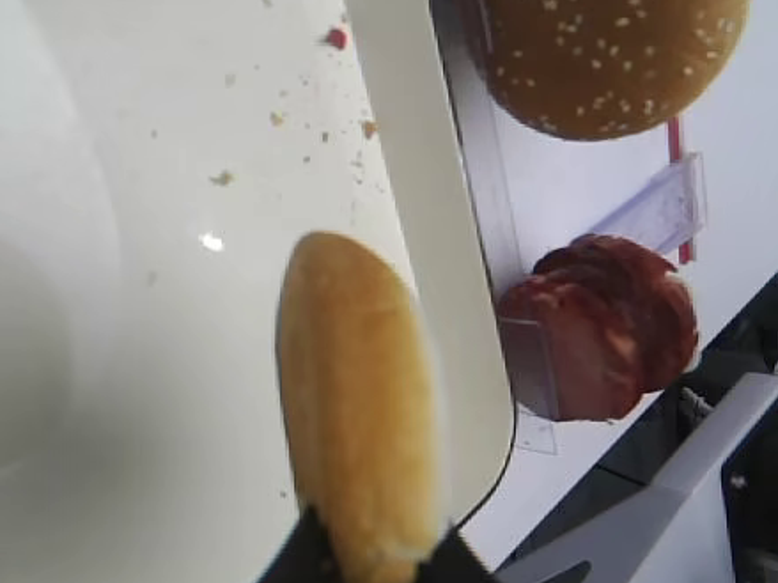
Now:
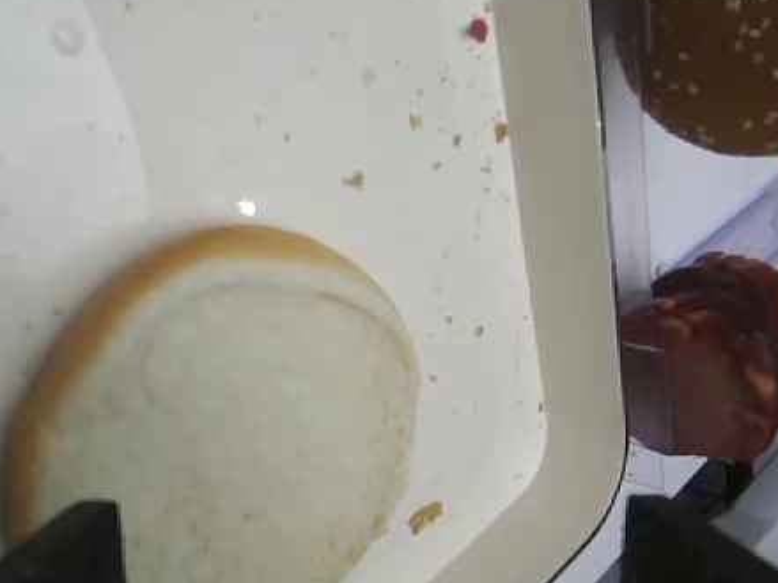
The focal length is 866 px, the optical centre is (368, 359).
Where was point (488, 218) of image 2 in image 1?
[363, 208]
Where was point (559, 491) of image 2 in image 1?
[457, 460]
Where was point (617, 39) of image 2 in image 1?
[462, 42]
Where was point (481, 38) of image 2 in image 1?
[340, 45]
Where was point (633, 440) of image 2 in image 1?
[522, 408]
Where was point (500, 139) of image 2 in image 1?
[369, 135]
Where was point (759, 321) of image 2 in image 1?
[621, 291]
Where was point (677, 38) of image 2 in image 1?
[511, 37]
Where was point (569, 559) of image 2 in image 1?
[464, 519]
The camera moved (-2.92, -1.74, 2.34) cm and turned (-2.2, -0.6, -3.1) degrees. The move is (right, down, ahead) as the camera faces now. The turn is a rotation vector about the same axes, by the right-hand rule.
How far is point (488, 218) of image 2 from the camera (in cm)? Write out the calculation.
Match in image 1: (363, 208)
Lens distortion: small
With the camera's turn undone = (363, 208) rotated by (2.2, 0.6, 3.1) degrees = (381, 174)
Shift in x = 381 - 488 = -107 px
Pixels from centre = 381 - 368 = 13 px
Depth = (focal length * move right - pixels from centre * move ahead) / shift = (866 * (-2.92) - 13 * 2.34) / (-107) = (-2528.72 - 30.42) / (-107) = -2559.14 / (-107) = 23.9 cm
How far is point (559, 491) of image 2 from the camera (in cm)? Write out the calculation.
Match in image 1: (457, 460)
Lens distortion: small
With the camera's turn undone = (457, 460) rotated by (2.2, 0.6, 3.1) degrees = (461, 431)
Shift in x = 461 - 559 = -98 px
Pixels from centre = 461 - 368 = 93 px
Depth = (focal length * move right - pixels from centre * move ahead) / shift = (866 * (-2.92) - 93 * 2.34) / (-98) = (-2528.72 - 217.62) / (-98) = -2746.34 / (-98) = 28.0 cm
